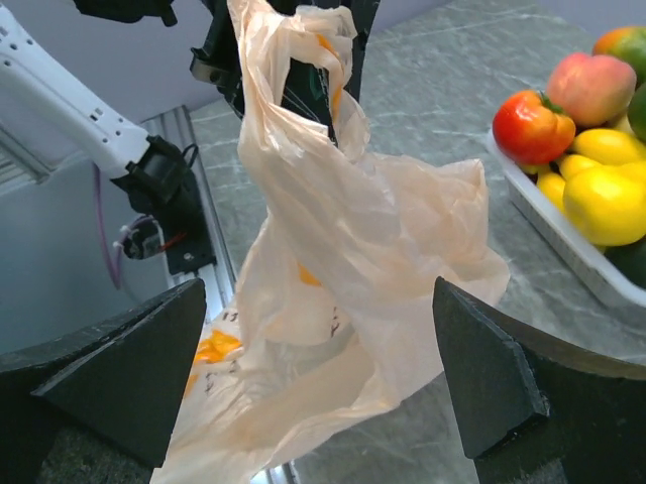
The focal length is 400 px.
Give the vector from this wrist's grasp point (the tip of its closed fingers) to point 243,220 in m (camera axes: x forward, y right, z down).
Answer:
(0.461, -0.128, -0.049)

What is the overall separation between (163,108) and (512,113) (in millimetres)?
656

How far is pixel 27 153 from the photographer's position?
731 mm

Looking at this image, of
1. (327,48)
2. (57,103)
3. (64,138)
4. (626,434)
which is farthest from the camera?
(64,138)

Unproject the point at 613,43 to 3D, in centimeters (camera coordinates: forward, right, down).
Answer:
(43.2, 31.1, -21.6)

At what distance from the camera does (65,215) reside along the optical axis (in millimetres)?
695

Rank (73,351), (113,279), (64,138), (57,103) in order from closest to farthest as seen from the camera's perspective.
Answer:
1. (73,351)
2. (57,103)
3. (113,279)
4. (64,138)

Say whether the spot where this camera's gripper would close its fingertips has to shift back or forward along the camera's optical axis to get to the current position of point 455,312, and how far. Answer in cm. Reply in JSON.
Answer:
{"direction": "back", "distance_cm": 2.7}

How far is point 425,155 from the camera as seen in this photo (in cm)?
60.6

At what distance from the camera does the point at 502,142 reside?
426mm

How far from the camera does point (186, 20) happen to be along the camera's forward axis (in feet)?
2.219

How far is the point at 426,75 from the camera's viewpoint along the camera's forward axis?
705 millimetres

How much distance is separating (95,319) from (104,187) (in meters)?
0.267

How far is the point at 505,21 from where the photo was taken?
74.3 centimetres

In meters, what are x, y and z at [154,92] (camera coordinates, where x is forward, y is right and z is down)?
(0.754, -0.337, -0.283)

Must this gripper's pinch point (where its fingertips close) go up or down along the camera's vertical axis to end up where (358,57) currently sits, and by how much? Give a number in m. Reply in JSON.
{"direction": "up", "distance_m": 0.112}

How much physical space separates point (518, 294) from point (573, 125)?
7.70 inches

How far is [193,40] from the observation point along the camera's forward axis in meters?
0.705

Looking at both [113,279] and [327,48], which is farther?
[113,279]

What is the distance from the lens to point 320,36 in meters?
0.176

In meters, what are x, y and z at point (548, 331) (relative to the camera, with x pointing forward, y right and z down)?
(0.439, 0.243, 0.102)

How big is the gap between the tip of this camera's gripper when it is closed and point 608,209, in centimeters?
30.8

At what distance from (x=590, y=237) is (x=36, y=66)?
1.890 ft

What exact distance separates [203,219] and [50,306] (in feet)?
0.859

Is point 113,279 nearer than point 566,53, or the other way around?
point 113,279

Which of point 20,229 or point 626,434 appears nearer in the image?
point 626,434

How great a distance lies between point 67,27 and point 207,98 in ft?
0.816
